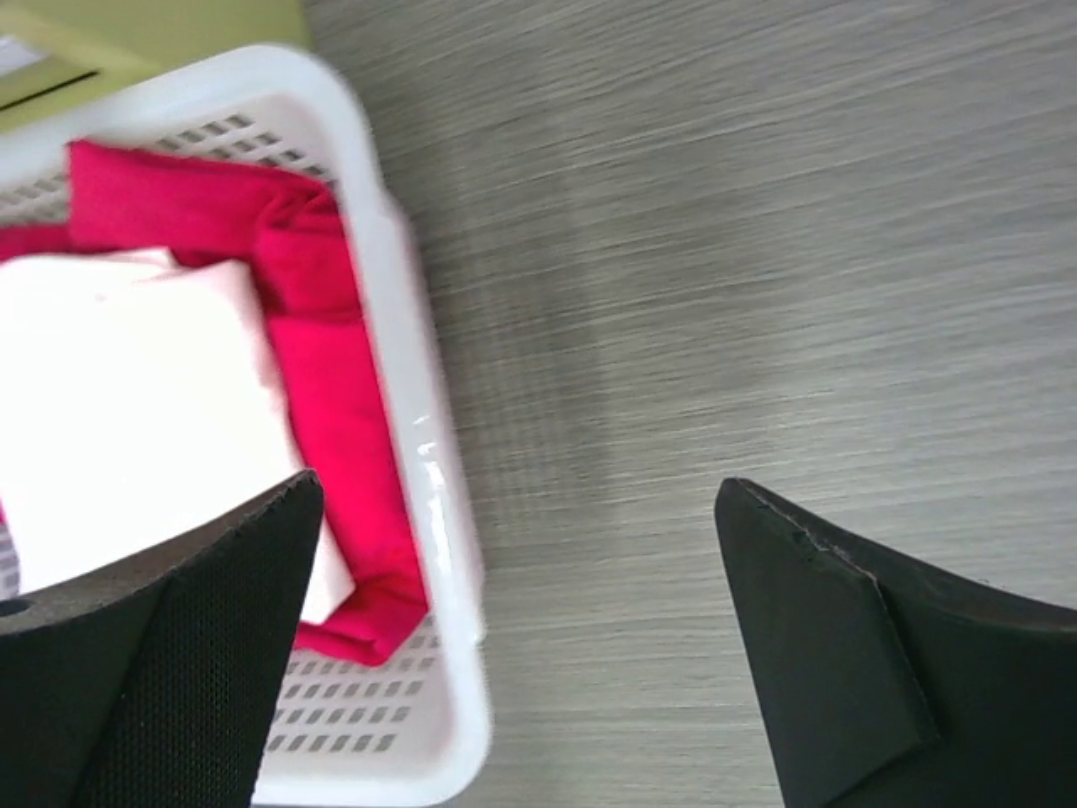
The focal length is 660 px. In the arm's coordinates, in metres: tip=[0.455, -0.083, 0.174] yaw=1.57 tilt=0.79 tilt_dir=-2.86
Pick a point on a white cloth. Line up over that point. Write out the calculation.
White cloth: pixel (143, 408)
Going straight down, the gripper lands at: (623, 407)
Offset right in the image ≈ -0.198 m
Offset up in the image ≈ 0.001 m
Image right, in the arm's axes = (cos(yaw), sin(yaw)) = (cos(1.57), sin(1.57)) = (0.001, 1.000)
Image up, in the arm's axes = (-sin(yaw), cos(yaw)) = (-1.000, 0.001)
Move = offset right × image right + offset up × image up = -0.198 × (0.001, 1.000) + 0.001 × (-1.000, 0.001) = (-0.001, -0.198) m
Target = tip + move = (0.455, -0.083) + (-0.001, -0.198) = (0.454, -0.281) m
Length of the move = √((-0.001)² + (-0.198)²) = 0.198 m
Lined up already (within 0.02 m)? 0.198 ≥ 0.02, so no
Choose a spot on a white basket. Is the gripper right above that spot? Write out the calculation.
White basket: pixel (394, 733)
Going straight down, the gripper lands at: (623, 407)
Offset right in the image ≈ -0.076 m
Offset up in the image ≈ -0.121 m
Image right, in the arm's axes = (cos(yaw), sin(yaw)) = (cos(1.57), sin(1.57)) = (0.001, 1.000)
Image up, in the arm's axes = (-sin(yaw), cos(yaw)) = (-1.000, 0.001)
Move = offset right × image right + offset up × image up = -0.076 × (0.001, 1.000) + (-0.121) × (-1.000, 0.001) = (0.121, -0.076) m
Target = tip + move = (0.455, -0.083) + (0.121, -0.076) = (0.576, -0.159) m
Length of the move = √(0.121² + (-0.076)²) = 0.143 m
Lined up (within 0.02 m)? 0.143 ≥ 0.02, so no
